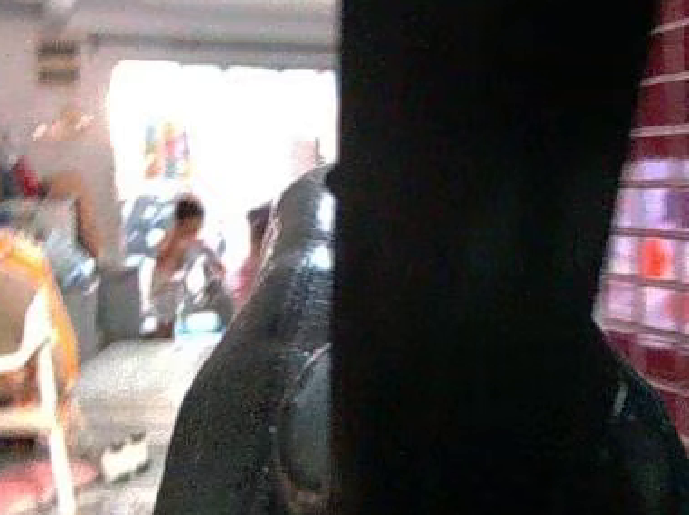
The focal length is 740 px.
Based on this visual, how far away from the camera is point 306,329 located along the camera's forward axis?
62mm

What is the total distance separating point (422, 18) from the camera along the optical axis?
0.049m

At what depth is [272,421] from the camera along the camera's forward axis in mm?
59

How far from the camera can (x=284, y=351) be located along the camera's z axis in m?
0.062

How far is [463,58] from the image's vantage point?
5.0 cm

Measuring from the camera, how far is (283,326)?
6.4 cm
